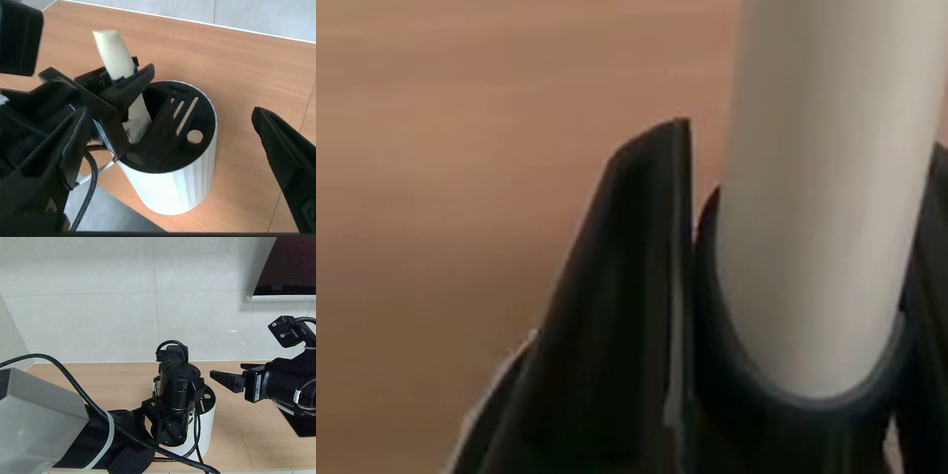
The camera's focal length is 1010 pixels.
Query: Quick check: how far is pixel (555, 57) from pixel (520, 4)?
A: 1.8 inches B: 3.6 inches
Result: A
Query: Which of these is closer to the viewer: pixel (555, 57) or pixel (364, 367)?
A: pixel (555, 57) B: pixel (364, 367)
Result: B
Query: Relative to the camera, is pixel (385, 133) farther off than pixel (329, 395)?
A: Yes B: No
Result: A
Query: Can you tell me which is farther away, pixel (367, 281) or pixel (669, 90)?
A: pixel (367, 281) B: pixel (669, 90)
Result: B
